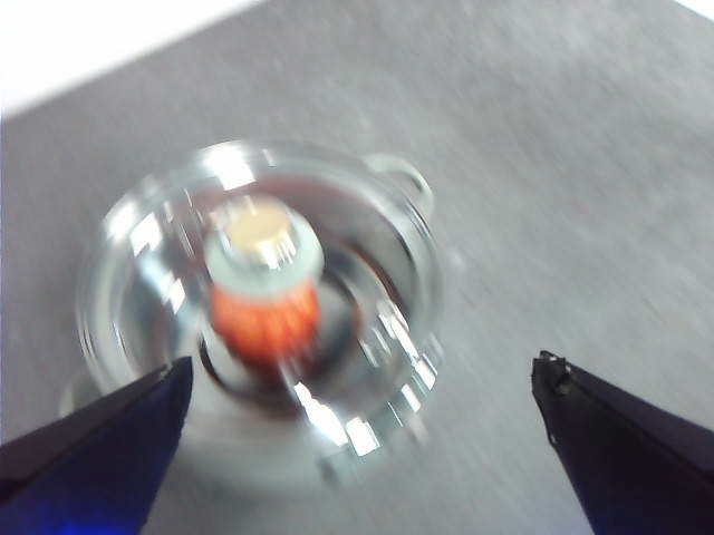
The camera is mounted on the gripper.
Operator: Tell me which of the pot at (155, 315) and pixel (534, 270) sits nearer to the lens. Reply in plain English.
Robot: Weighing the pot at (155, 315) against pixel (534, 270) for camera distance, the nearer is the pot at (155, 315).
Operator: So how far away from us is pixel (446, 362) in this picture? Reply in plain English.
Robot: Pixel (446, 362) has a depth from the camera of 46.8 cm.
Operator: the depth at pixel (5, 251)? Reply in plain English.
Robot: Relative to the camera, pixel (5, 251) sits at a depth of 50.7 cm.
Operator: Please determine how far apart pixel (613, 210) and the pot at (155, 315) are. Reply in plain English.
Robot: Between pixel (613, 210) and the pot at (155, 315), the distance is 48.2 cm.
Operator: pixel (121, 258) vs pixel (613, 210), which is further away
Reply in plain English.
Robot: Comparing how far pixel (121, 258) and pixel (613, 210) are from the camera, the farther is pixel (613, 210).
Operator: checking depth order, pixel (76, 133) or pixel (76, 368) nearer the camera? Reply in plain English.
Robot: Of pixel (76, 133) and pixel (76, 368), the lower depth value goes to pixel (76, 368).
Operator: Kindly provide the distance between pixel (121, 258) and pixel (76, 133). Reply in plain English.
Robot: Between pixel (121, 258) and pixel (76, 133), the distance is 31.7 cm.
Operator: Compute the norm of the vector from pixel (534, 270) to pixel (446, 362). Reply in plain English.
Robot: The distance of pixel (534, 270) from pixel (446, 362) is about 14.2 cm.
